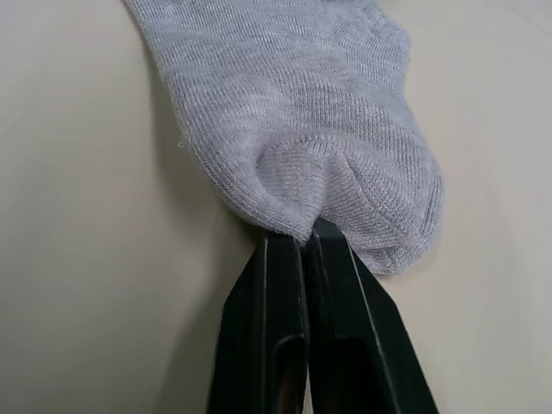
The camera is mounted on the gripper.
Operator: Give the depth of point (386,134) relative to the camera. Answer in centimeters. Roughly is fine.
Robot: 11 centimeters.
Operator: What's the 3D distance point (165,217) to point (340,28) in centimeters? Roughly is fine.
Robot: 11 centimeters.
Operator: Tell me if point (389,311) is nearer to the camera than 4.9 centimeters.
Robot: No.
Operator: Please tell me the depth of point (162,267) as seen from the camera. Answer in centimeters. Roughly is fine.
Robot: 9 centimeters.
